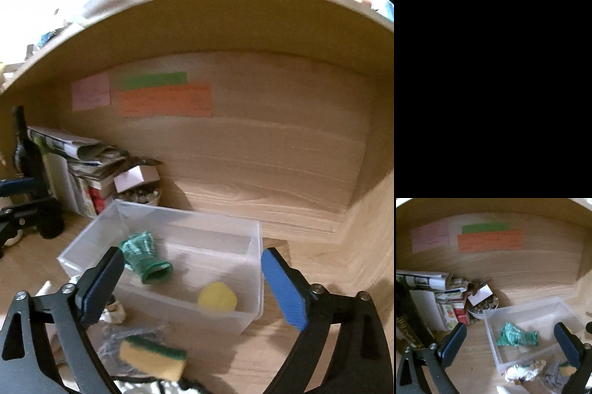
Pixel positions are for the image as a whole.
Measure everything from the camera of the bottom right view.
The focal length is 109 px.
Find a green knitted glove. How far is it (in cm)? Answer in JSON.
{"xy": [517, 336], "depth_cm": 25.9}
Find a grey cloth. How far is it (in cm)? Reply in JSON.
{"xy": [553, 374], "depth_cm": 17.8}
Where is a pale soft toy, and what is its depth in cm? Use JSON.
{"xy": [525, 370], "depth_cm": 15.9}
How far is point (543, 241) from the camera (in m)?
0.32
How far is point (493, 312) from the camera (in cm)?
28.1
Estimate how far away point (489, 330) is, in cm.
22.2
